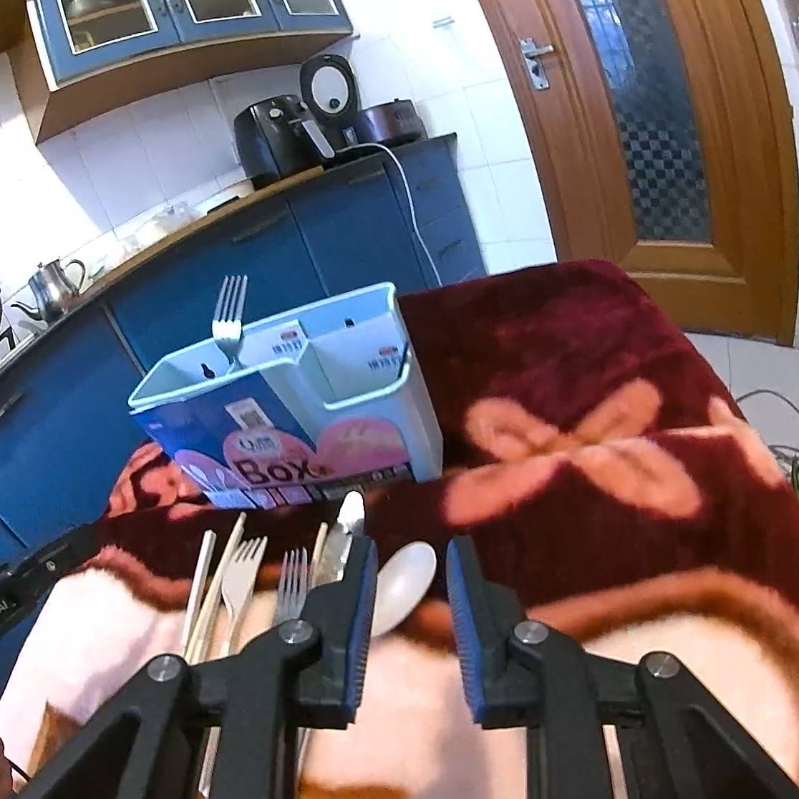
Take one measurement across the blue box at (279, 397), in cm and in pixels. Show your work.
Real size ≈ 12.6 cm
Opposite edges: (260, 321), (305, 502)
Size in the image = √((305 - 260)² + (502 - 321)²) = 187 px
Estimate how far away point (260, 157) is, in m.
1.021
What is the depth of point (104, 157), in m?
0.840
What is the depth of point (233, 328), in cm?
27.7
